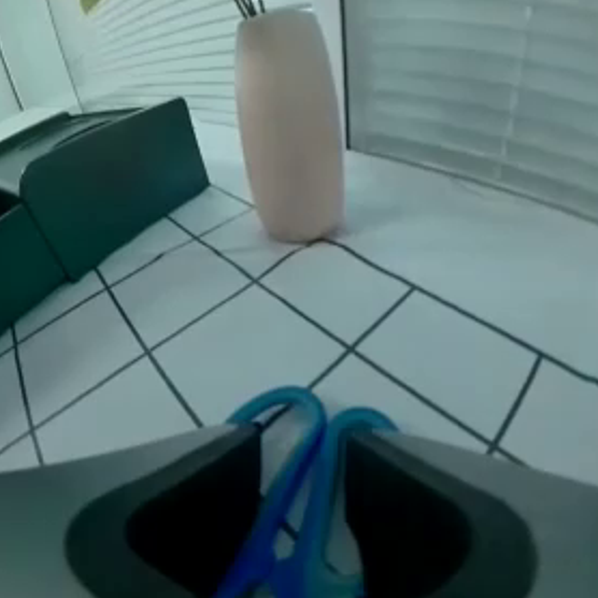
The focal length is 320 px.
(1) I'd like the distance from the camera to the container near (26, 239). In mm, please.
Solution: 161 mm
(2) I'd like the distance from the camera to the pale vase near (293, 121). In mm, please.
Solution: 158 mm
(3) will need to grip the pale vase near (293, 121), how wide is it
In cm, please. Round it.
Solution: 6 cm
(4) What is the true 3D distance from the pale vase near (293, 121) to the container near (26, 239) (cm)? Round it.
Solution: 17 cm
